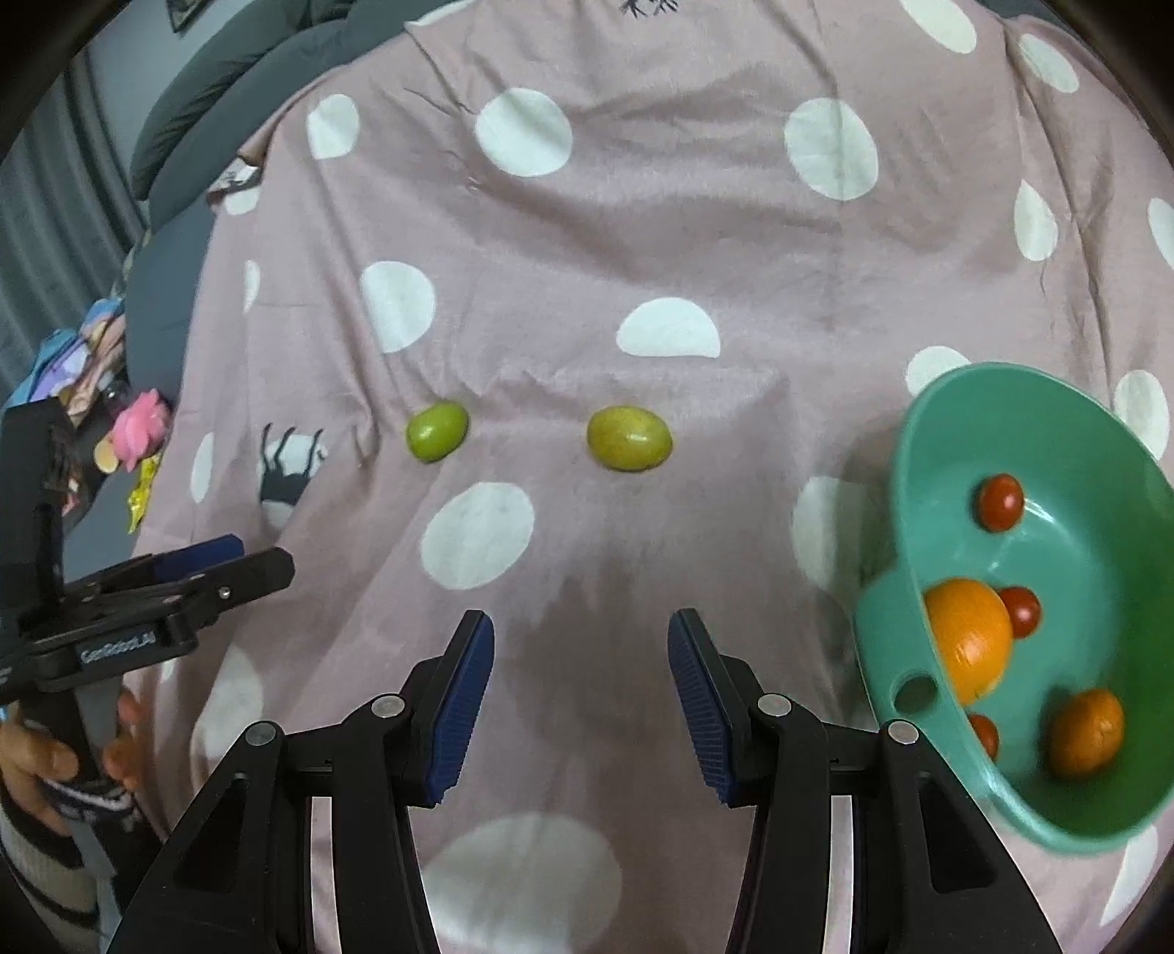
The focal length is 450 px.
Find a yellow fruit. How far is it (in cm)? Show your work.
Position in the image: (625, 439)
Endpoints: (587, 438), (671, 438)
Apparent span = 671 − 587 = 84 px
True span ≈ 4.5 cm
Distance = focal length × true span ÷ apparent span = 450 × 4.5 ÷ 84 = 24.1 cm
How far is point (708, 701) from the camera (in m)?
0.08
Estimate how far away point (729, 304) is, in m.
0.27
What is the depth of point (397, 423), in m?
0.30
